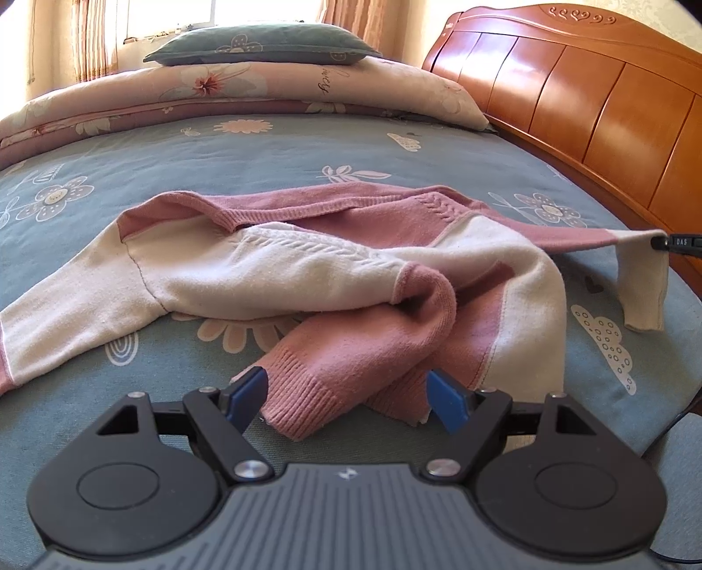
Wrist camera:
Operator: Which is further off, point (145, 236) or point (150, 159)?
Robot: point (150, 159)
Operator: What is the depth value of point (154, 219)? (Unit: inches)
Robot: 12.4
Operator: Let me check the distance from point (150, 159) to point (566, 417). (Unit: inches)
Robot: 27.2
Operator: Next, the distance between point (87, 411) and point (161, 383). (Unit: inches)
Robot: 2.7
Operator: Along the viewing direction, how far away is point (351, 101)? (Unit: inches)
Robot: 33.9
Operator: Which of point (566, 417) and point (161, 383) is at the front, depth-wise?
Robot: point (566, 417)
